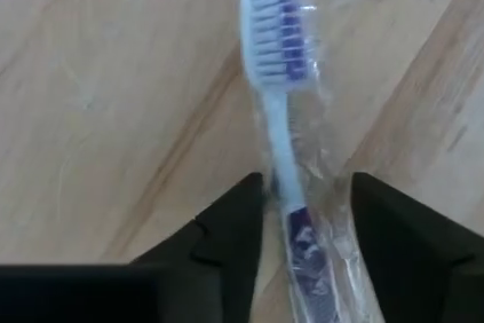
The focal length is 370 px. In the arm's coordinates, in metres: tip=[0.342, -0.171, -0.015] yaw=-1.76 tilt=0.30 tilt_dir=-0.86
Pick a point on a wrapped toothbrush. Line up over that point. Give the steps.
Wrapped toothbrush: pixel (282, 83)
Where the gripper would land: (304, 185)
Error right in the picture: about -0.010 m
Error up in the picture: about 0.031 m
Picture right, in the arm's axes = (cos(yaw), sin(yaw)) = (cos(-1.76), sin(-1.76)) = (-0.188, -0.982)
Picture up, in the arm's axes = (-sin(yaw), cos(yaw)) = (0.982, -0.188)
Move = error right * picture right + error up * picture up = -0.010 * (-0.188, -0.982) + 0.031 * (0.982, -0.188) = (0.032, 0.004) m
Target = tip + move = (0.342, -0.171) + (0.032, 0.004) = (0.374, -0.167) m
Distance to move = sqrt(0.032^2 + 0.004^2) = 0.032 m
Already lined up (within 0.02 m)? 0.032 >= 0.02, so no
